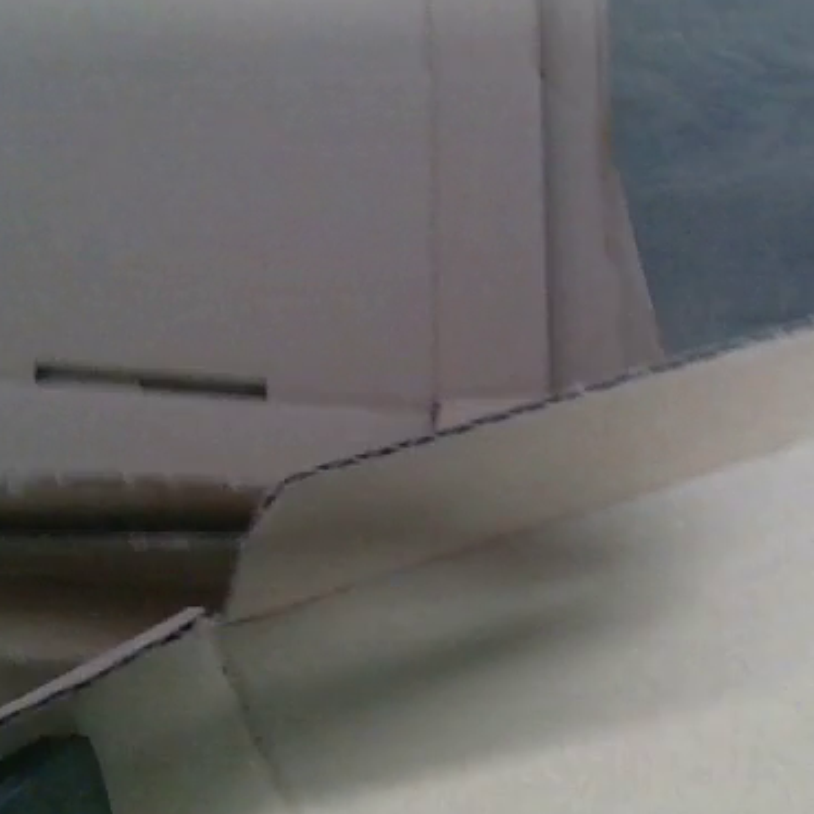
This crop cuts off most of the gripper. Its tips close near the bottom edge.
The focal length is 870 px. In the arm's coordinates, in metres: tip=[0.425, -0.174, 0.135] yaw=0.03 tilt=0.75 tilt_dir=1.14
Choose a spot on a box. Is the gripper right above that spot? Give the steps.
Box: pixel (532, 682)
Going straight down, the gripper lands at: (397, 761)
Gap right in the image ~ 0.020 m
Gap up in the image ~ 0.010 m
Image right, in the arm's axes = (cos(yaw), sin(yaw)) = (cos(0.03), sin(0.03)) = (1.000, 0.030)
Image up, in the arm's axes = (-sin(yaw), cos(yaw)) = (-0.030, 1.000)
Move = gap right * image right + gap up * image up = 0.020 * (1.000, 0.030) + 0.010 * (-0.030, 1.000) = (0.020, 0.011) m
New position = tip + move = (0.425, -0.174) + (0.020, 0.011) = (0.445, -0.163) m
Distance to move = sqrt(0.020**2 + 0.011**2) = 0.023 m
Lined up (within 0.02 m)? 0.023 >= 0.02, so no
